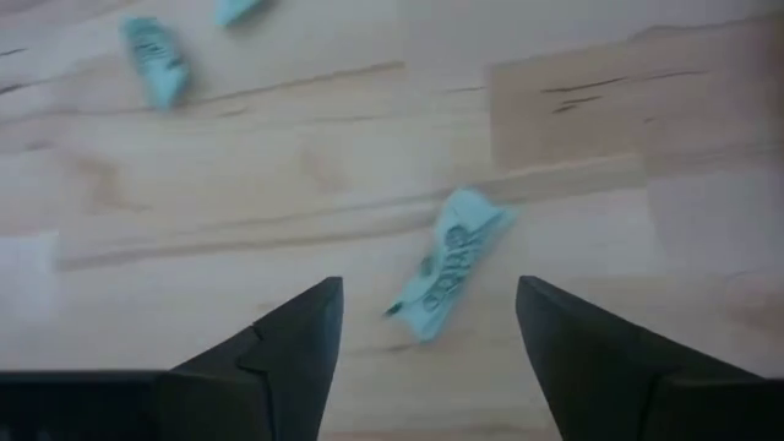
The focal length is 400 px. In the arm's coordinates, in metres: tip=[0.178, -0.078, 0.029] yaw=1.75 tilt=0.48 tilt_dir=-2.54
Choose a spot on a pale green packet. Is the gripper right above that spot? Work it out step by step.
Pale green packet: pixel (472, 224)
Going straight down, the gripper lands at: (443, 281)
Offset right in the image: about 0.011 m
Offset up in the image: about 0.021 m
Image right, in the arm's axes = (cos(yaw), sin(yaw)) = (cos(1.75), sin(1.75)) = (-0.178, 0.984)
Image up, in the arm's axes = (-sin(yaw), cos(yaw)) = (-0.984, -0.178)
Move = offset right * image right + offset up * image up = 0.011 * (-0.178, 0.984) + 0.021 * (-0.984, -0.178) = (-0.023, 0.007) m
New position = tip + move = (0.178, -0.078) + (-0.023, 0.007) = (0.155, -0.071) m
Length of the move = sqrt((-0.023)^2 + 0.007^2) = 0.024 m
Lined up (within 0.02 m)? 0.024 >= 0.02, so no
